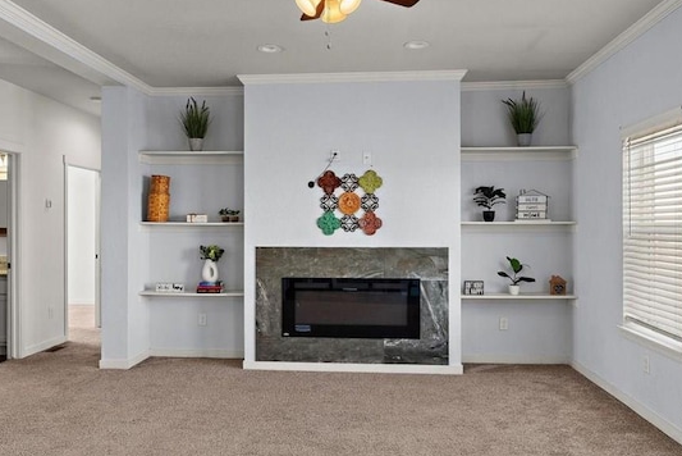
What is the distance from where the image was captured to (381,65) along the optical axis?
195 inches

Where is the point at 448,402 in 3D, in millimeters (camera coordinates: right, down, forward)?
(773, 1257, 4281)

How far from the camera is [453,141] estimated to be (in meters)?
5.17

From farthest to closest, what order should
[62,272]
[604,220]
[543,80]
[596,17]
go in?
[62,272] → [543,80] → [604,220] → [596,17]

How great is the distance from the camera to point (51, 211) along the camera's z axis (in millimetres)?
6290

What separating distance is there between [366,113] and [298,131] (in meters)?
0.62

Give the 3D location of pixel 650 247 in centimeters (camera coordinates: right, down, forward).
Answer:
(202, 13, 390)

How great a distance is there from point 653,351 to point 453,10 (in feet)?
8.15

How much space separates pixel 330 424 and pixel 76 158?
4.65 m

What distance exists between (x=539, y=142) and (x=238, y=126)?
2870mm

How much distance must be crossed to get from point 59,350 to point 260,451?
12.1 feet

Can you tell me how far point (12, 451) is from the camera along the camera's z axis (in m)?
3.32

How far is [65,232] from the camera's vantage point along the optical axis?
21.5 ft

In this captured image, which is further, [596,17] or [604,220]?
[604,220]

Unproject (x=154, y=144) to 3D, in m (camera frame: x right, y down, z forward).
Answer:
(-1.84, -0.83, 5.79)

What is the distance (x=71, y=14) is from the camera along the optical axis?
369 centimetres

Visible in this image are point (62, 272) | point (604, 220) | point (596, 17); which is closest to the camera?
point (596, 17)

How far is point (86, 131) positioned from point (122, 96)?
193 centimetres

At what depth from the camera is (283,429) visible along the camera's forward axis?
3.69 metres

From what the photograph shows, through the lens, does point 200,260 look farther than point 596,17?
Yes

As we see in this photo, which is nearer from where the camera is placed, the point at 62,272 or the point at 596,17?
the point at 596,17

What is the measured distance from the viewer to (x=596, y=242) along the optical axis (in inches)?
188

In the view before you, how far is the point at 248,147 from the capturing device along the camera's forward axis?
5297 millimetres
